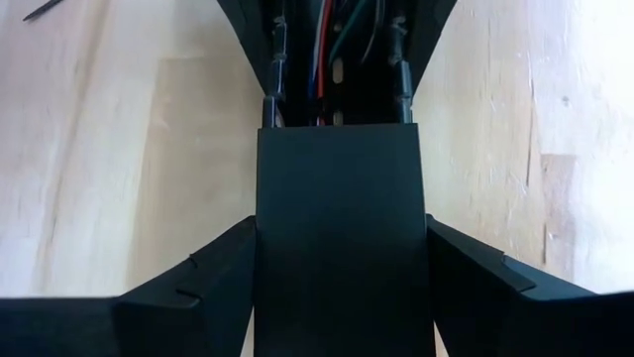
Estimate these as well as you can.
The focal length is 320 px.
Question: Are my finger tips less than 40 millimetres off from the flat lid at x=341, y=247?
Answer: Yes.

